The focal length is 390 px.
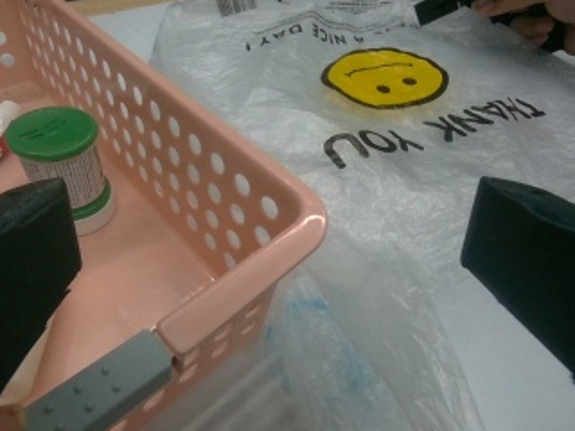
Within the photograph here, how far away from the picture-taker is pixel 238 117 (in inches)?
11.39

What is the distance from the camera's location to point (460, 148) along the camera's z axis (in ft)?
1.01

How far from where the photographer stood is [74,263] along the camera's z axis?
0.08 m

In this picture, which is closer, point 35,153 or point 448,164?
point 35,153

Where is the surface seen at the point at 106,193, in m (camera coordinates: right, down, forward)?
(-0.096, -0.012, 0.199)

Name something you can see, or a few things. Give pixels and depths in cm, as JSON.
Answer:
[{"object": "basket", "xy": [248, 211], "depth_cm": 15.0}]

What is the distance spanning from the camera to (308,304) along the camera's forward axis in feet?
0.65

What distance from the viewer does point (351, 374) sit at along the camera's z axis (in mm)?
176

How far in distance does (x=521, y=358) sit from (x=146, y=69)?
222mm

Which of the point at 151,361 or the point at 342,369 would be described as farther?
the point at 342,369

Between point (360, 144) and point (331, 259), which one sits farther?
point (360, 144)

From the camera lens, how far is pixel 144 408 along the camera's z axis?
5.24 inches

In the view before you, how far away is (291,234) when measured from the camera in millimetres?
116

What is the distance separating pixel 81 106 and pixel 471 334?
0.26 meters

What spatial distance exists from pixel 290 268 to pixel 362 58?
12.63 inches

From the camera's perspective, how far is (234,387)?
163 mm

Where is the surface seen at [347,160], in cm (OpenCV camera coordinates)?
(4.1, -3.8, 27.9)

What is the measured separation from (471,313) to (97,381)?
0.19 metres
